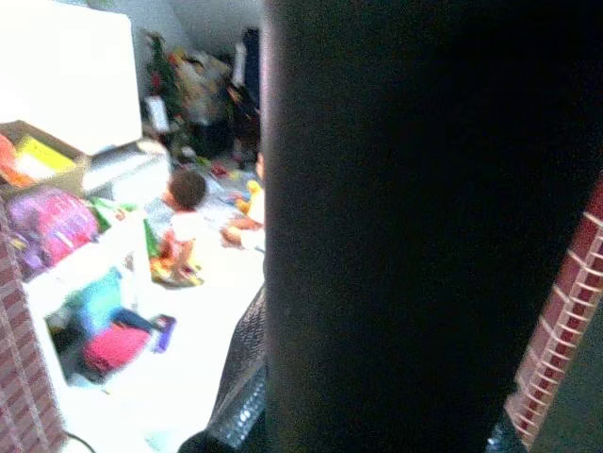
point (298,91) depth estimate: 6 cm
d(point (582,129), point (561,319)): 49 cm
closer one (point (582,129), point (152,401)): point (582,129)
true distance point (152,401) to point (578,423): 98 cm
